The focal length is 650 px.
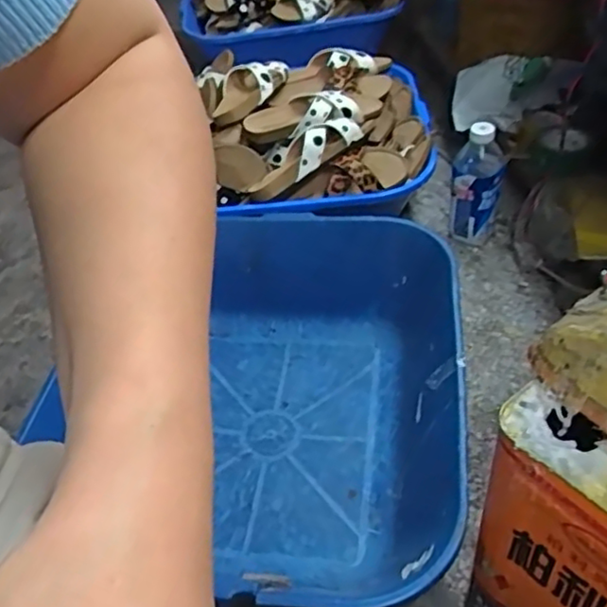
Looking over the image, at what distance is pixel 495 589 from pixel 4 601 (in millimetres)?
628

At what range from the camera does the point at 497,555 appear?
0.623 meters

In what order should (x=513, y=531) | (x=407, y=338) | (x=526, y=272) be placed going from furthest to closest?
(x=526, y=272)
(x=407, y=338)
(x=513, y=531)

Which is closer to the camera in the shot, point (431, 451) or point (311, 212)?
point (431, 451)

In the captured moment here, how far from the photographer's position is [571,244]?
1050 millimetres

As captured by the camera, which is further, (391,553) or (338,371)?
(338,371)

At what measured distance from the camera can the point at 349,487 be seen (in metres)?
0.886

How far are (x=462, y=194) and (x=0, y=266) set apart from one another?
92.9 centimetres

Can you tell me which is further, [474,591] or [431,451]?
[431,451]

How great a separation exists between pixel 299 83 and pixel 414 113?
0.806 ft

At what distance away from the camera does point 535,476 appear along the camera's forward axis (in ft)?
1.649

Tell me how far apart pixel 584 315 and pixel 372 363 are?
0.528m

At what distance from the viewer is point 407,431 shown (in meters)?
0.871

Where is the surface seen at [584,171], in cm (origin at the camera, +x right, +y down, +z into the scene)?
(48.4, -22.7, 111.8)

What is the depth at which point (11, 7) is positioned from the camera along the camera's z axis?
213 millimetres

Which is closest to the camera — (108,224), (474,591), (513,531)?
(108,224)

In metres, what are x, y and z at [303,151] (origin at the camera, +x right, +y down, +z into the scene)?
(-0.001, -0.261, 1.116)

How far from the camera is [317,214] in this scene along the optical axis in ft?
3.498

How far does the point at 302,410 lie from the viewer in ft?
3.211

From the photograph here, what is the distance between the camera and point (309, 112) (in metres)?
1.167

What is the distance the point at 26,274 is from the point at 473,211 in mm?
873

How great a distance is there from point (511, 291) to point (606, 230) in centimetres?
19.1

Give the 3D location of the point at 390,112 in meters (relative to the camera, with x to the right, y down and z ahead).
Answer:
(0.170, -0.371, 1.267)
